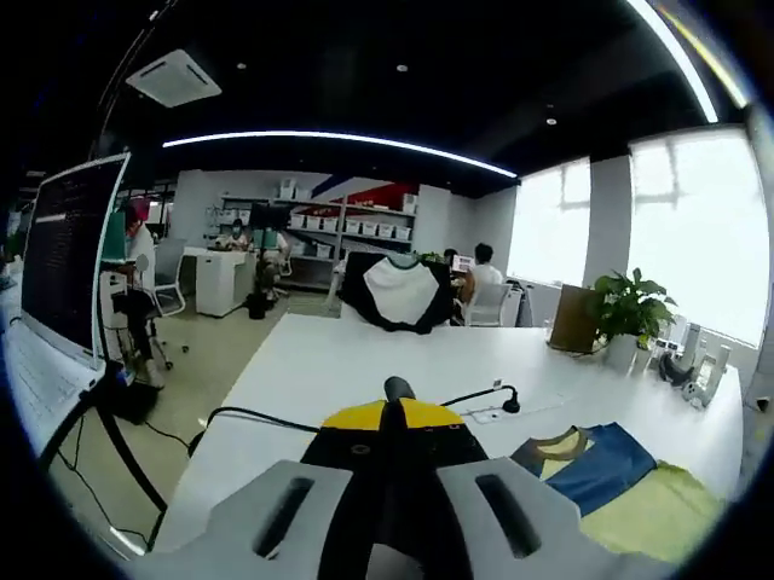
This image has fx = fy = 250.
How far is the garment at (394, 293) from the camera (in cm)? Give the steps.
Physical span ≈ 46.0 cm
Opposite edges: (341, 285), (451, 302)
Span in the image = √((451 - 341)² + (302 - 285)²) = 111 px
Distance = focal length × physical span / span in the image = 250 × 46.0 / 111 = 103.6 cm
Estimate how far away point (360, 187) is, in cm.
504.1
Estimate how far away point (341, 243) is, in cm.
492.5
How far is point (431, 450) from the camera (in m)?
0.063
